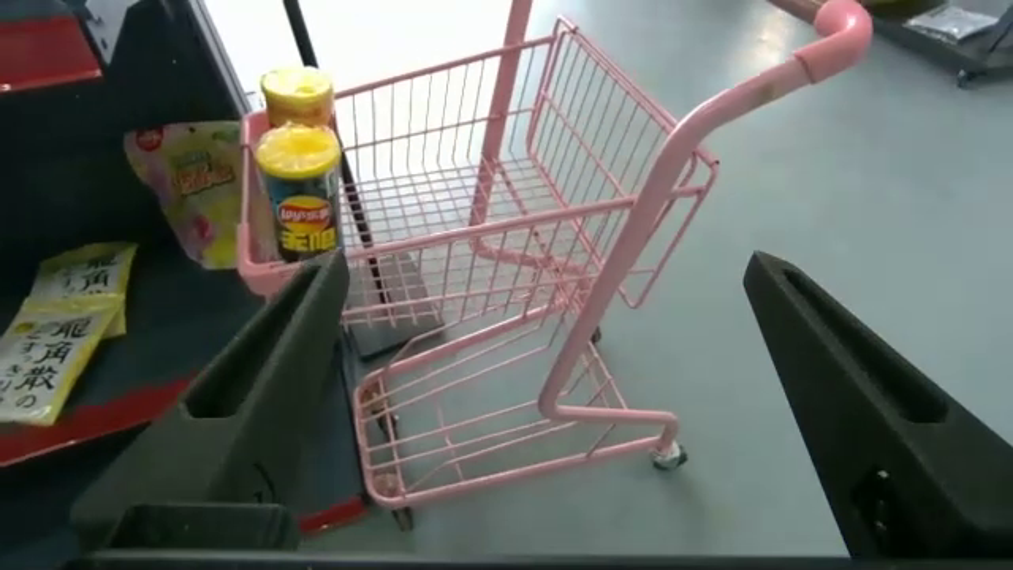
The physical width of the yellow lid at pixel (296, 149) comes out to 0.065 m.
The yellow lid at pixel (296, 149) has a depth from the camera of 0.428 m.
